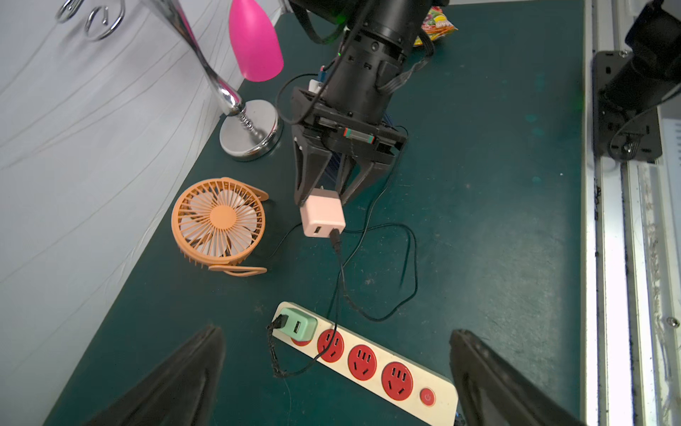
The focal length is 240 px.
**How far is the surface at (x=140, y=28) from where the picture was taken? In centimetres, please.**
42 centimetres.

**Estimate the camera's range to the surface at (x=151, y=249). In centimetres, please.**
48 centimetres.

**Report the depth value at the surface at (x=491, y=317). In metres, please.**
0.31 metres.

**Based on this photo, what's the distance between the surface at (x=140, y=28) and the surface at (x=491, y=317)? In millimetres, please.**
712 millimetres.

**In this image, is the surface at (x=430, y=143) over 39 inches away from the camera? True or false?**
False.

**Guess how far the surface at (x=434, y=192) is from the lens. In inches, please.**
15 inches.

